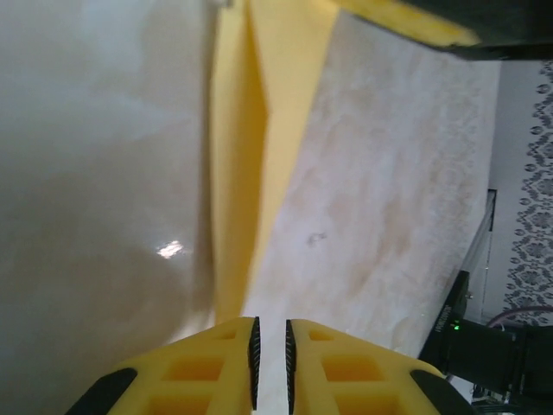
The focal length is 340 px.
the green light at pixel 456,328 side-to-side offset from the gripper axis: Right: 199 mm.
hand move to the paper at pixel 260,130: Left: 4 mm; up: 47 mm; forward: 40 mm.
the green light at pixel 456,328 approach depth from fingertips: 204 mm.
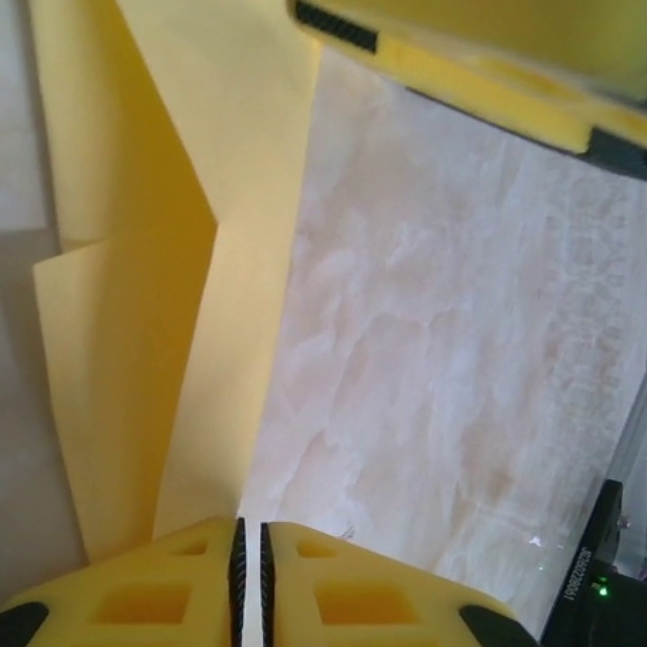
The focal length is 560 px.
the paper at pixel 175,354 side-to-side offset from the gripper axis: Left: 12 mm.
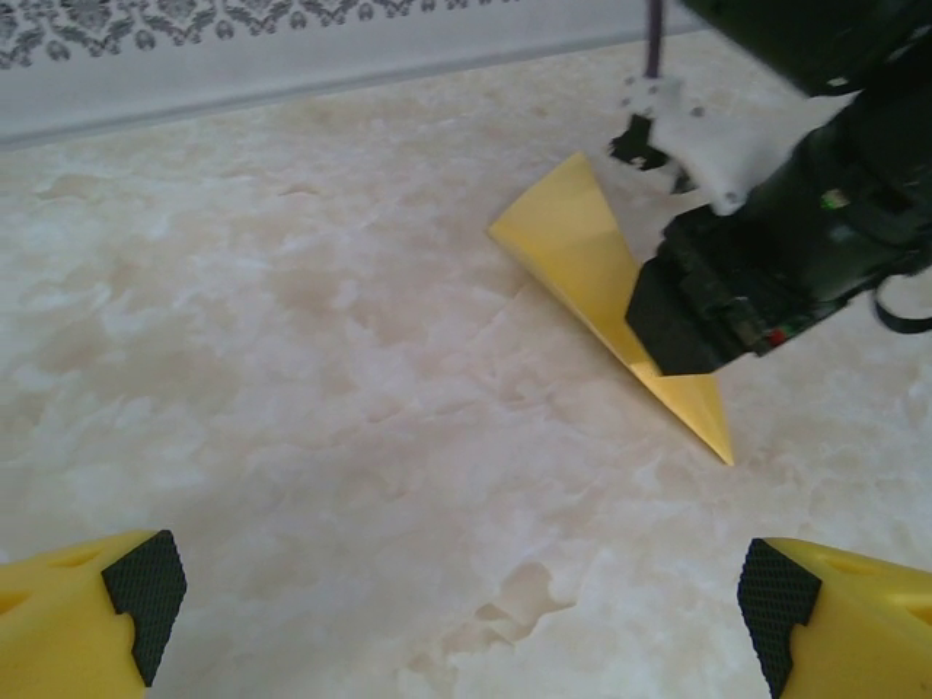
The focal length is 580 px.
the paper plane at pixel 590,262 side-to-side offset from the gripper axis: Right: 78 mm.
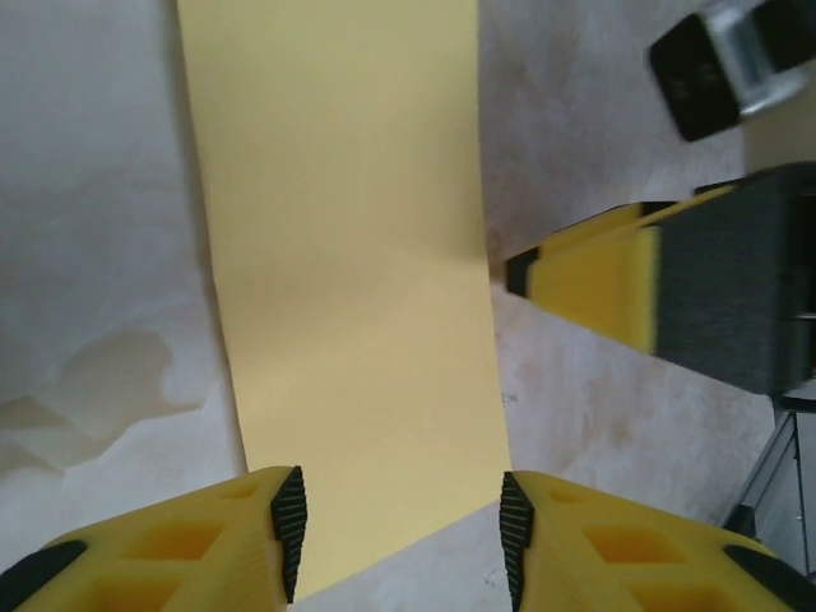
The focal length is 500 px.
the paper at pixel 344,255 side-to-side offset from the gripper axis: Left: 20 mm.
